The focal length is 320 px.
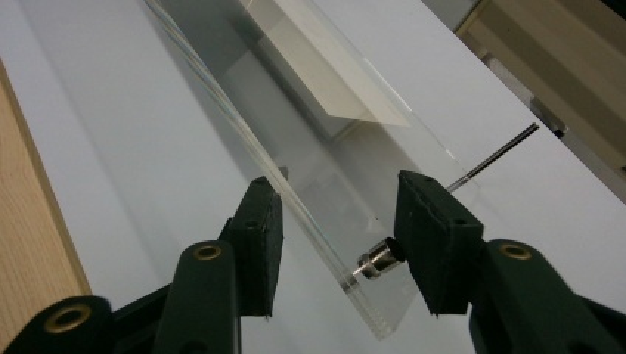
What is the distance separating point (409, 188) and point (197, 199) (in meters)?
0.128

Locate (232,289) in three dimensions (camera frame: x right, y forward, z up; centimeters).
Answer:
(-1.4, 5.8, -2.0)

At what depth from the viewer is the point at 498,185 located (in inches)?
11.67

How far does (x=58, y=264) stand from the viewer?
0.152 metres

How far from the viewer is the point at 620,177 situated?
1.134 metres

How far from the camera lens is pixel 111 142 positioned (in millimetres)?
179

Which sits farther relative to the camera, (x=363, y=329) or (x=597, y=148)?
(x=597, y=148)

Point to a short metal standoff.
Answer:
(378,260)

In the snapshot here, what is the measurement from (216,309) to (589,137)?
152.7cm

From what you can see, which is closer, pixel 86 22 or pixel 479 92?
pixel 86 22

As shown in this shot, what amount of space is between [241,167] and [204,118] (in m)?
0.042

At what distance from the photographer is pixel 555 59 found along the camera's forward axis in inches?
46.08

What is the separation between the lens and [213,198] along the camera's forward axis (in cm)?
18.3

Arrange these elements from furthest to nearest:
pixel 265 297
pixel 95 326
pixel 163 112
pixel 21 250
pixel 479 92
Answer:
pixel 479 92 > pixel 163 112 > pixel 21 250 > pixel 265 297 > pixel 95 326

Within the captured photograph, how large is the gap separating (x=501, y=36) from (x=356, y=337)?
148.0cm

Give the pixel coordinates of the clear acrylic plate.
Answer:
(296, 192)

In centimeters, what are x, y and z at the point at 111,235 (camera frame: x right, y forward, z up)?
(-10.1, 16.0, -2.9)

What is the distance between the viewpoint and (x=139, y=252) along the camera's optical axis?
160 millimetres

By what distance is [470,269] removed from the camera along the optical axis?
2.85 inches
